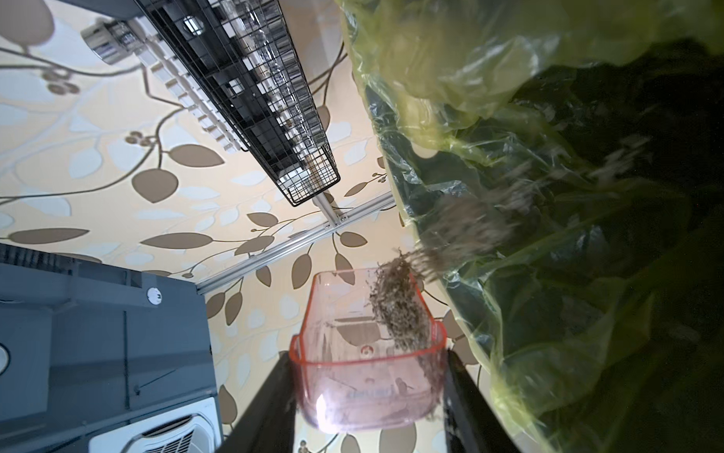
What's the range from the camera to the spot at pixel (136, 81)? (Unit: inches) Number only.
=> 14.2
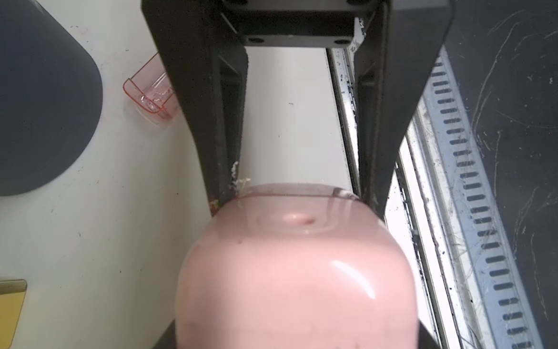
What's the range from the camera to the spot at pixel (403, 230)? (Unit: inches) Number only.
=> 12.4
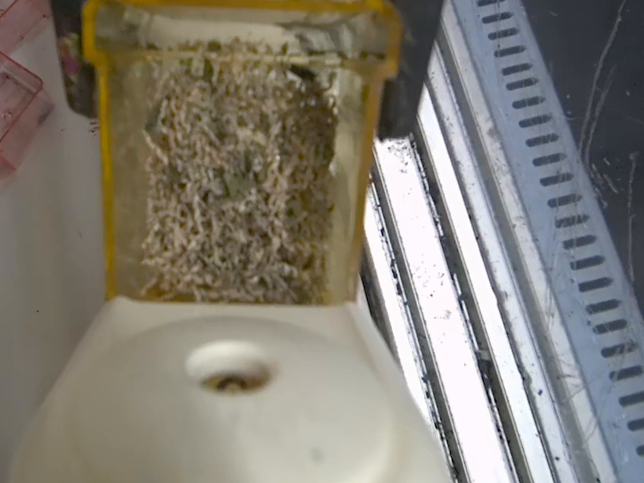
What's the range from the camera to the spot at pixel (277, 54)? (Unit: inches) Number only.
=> 3.2
